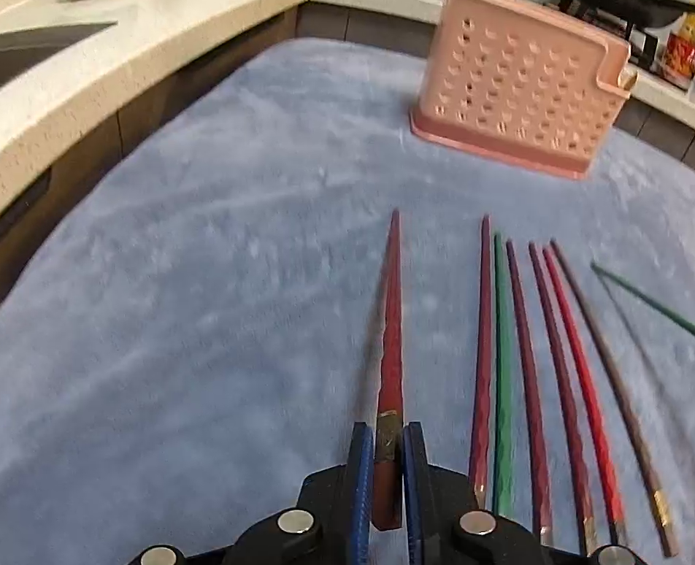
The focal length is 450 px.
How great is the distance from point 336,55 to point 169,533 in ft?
1.769

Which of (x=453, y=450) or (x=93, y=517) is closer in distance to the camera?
(x=93, y=517)

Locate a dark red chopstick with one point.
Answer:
(390, 317)

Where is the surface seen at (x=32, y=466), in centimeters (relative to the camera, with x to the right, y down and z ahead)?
(-14.9, 8.1, 15.8)

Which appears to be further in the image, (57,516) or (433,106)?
(433,106)

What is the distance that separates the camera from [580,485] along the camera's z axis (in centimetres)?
18.6

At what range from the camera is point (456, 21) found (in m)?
0.312

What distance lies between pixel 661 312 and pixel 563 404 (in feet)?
0.493

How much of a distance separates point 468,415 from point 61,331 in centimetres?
22.1

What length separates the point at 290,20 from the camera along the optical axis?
677 millimetres

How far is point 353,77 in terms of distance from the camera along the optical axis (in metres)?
0.473

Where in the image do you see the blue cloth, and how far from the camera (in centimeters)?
[167,317], 22.5 centimeters

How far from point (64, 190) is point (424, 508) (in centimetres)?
36.1

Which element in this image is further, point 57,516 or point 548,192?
point 548,192

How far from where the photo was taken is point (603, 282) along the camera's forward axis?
298mm

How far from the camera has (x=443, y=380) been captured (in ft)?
0.731

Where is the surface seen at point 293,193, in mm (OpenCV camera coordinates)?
(-38, -62, 308)

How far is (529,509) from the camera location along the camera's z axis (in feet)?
0.587

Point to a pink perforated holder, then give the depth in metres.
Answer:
[521,89], 0.343 metres

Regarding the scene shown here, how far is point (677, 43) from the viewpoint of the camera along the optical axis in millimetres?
848
